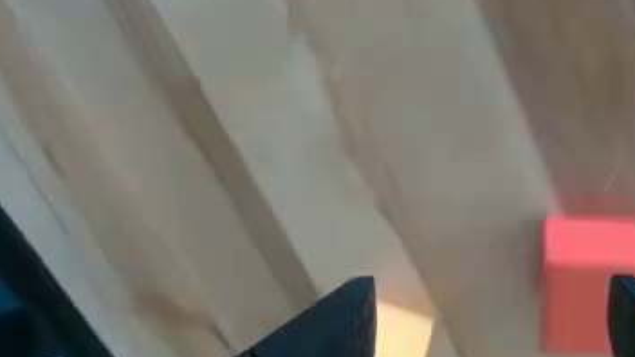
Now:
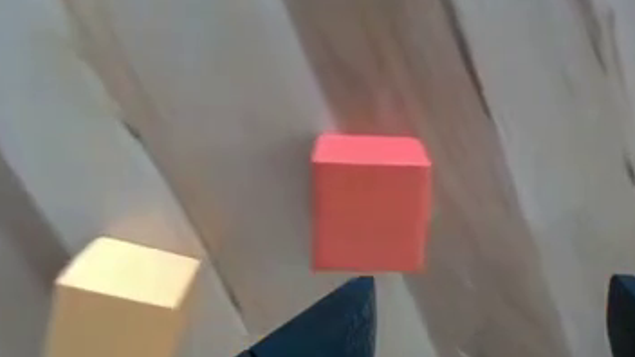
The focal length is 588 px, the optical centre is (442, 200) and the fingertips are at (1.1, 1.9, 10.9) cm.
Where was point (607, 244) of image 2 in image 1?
out of view
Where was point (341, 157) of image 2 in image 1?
[566, 241]
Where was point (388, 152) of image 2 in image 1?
[610, 235]
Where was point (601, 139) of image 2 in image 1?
out of view
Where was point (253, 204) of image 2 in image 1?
[484, 280]
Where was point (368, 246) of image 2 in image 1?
[591, 326]
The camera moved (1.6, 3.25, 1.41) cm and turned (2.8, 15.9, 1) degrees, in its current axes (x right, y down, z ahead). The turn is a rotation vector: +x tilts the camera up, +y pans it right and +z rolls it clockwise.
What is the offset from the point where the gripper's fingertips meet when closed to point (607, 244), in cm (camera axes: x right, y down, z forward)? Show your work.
In image 1: out of view, so can't triangulate
Estimated depth ≈ 19.0 cm
Right of the camera = (x - centre x) × depth / focal length = (607 - 442) × 19.0 / 588 = 5.3 cm
Down from the camera = (y - centre y) × depth / focal length = (244 - 200) × 19.0 / 588 = 1.4 cm
Offset = (right, down, depth) - fingertips = (5.3, 1.4, 19.0) - (1.1, 1.9, 10.9) = (4.2, -0.5, 8.1) cm
Between the fingers? no
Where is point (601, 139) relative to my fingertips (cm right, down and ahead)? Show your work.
In image 1: out of view, so can't triangulate
Estimated depth ≈ 17.9 cm
Right of the camera = (x - centre x) × depth / focal length = (601 - 442) × 17.9 / 588 = 4.8 cm
Down from the camera = (y - centre y) × depth / focal length = (139 - 200) × 17.9 / 588 = -1.9 cm
Offset = (right, down, depth) - fingertips = (4.8, -1.9, 17.9) - (1.1, 1.9, 10.9) = (3.7, -3.8, 7.0) cm
Between the fingers? no
